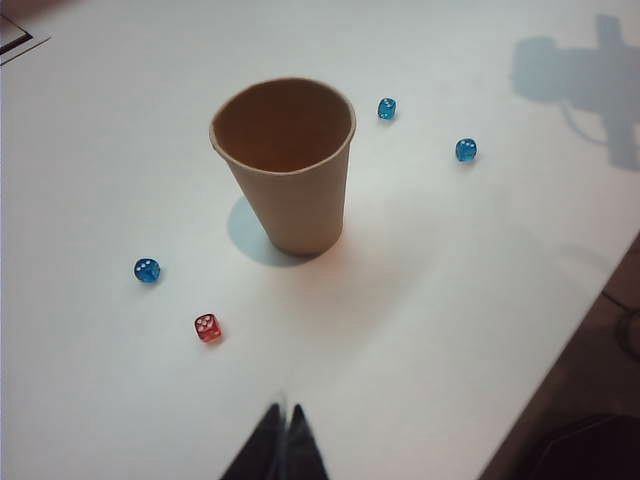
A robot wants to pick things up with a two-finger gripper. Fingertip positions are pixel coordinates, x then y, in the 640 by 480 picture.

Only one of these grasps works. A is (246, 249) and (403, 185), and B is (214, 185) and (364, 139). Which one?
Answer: B

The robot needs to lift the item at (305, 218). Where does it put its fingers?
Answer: [[212, 177], [367, 146]]

